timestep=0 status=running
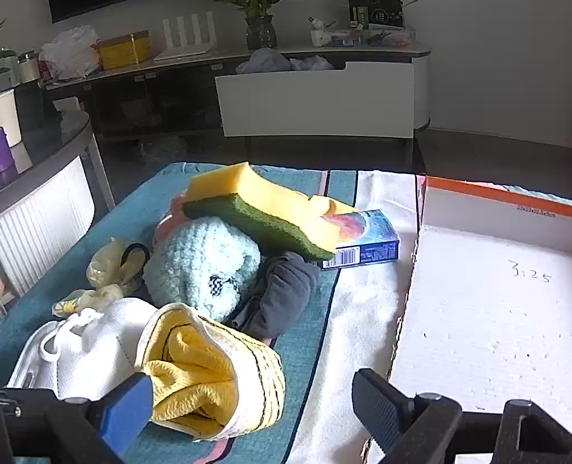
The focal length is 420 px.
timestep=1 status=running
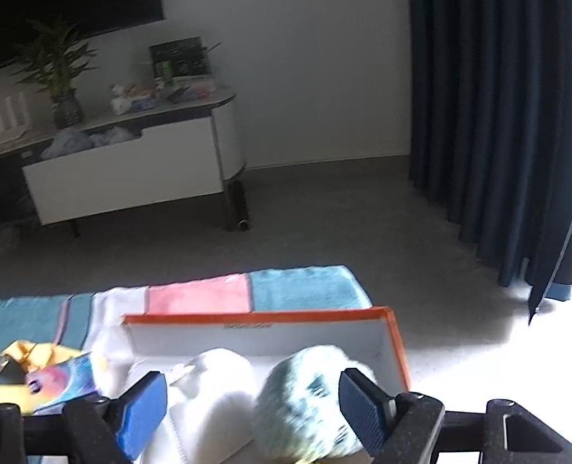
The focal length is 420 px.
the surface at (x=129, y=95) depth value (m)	1.19
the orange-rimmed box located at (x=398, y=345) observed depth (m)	0.28
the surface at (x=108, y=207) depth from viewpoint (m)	1.16
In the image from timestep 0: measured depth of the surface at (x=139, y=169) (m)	1.56
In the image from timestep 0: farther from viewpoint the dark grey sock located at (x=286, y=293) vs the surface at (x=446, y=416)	dark grey sock located at (x=286, y=293)
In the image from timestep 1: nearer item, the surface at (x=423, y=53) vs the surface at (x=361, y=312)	surface at (x=361, y=312)
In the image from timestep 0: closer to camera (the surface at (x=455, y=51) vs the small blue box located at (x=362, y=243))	small blue box located at (x=362, y=243)
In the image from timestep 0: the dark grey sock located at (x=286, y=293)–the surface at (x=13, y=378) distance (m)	0.22
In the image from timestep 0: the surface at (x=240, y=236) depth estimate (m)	0.31
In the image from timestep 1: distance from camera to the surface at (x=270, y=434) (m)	0.22
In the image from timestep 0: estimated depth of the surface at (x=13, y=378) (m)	0.25
